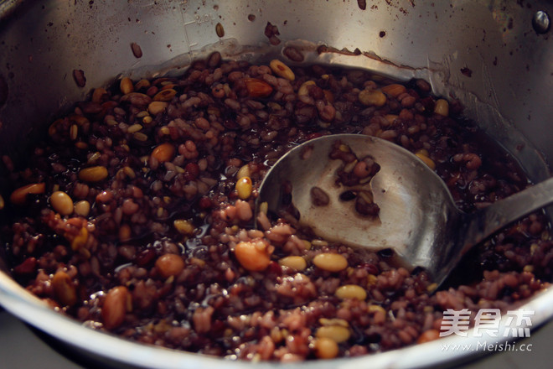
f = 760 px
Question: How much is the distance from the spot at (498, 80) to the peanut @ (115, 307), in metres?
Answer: approximately 0.212 m

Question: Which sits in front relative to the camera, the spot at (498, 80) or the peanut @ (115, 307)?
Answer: the peanut @ (115, 307)

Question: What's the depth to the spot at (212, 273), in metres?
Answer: approximately 0.307 m

